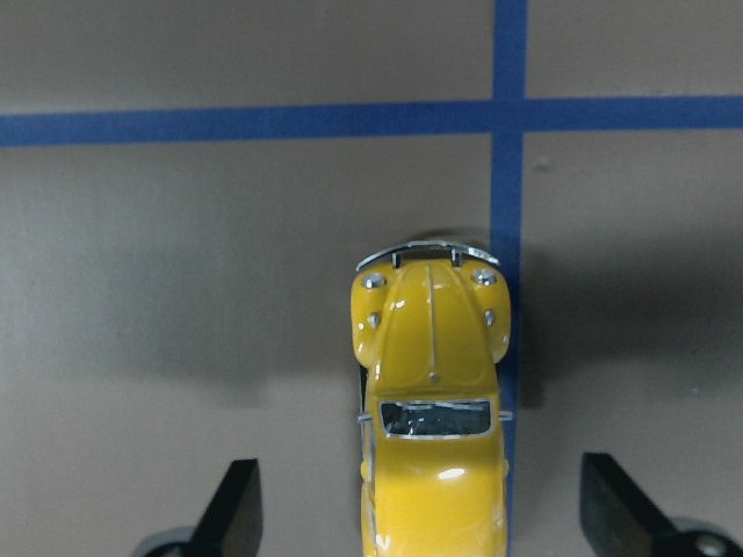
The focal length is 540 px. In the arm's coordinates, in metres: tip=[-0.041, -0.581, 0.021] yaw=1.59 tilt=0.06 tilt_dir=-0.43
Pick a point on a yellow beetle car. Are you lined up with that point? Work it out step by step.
Yellow beetle car: pixel (430, 298)
Spot straight below the gripper: (416, 473)
Error right in the image ≈ 0.004 m
Error up in the image ≈ 0.053 m
Image right, in the arm's axes = (cos(yaw), sin(yaw)) = (cos(1.59), sin(1.59)) = (-0.019, 1.000)
Image up, in the arm's axes = (-sin(yaw), cos(yaw)) = (-1.000, -0.019)
Move = error right * image right + error up * image up = 0.004 * (-0.019, 1.000) + 0.053 * (-1.000, -0.019) = (-0.053, 0.003) m
New position = tip + move = (-0.041, -0.581) + (-0.053, 0.003) = (-0.094, -0.578) m
Distance to move = sqrt((-0.053)^2 + 0.003^2) = 0.053 m
Lined up (within 0.02 m)? 0.053 >= 0.02, so no
